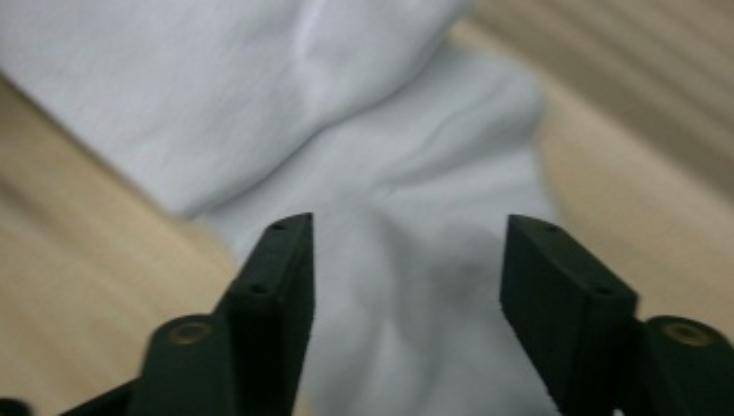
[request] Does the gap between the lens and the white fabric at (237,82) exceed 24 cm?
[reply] No
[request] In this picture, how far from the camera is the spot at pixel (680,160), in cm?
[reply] Estimated at 12 cm.
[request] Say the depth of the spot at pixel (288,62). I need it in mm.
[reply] I'd estimate 132 mm.
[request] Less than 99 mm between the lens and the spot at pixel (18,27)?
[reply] No
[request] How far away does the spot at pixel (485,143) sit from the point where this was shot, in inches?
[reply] Roughly 5 in from the viewpoint.
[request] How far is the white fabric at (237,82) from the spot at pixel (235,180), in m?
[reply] 0.03 m or so.
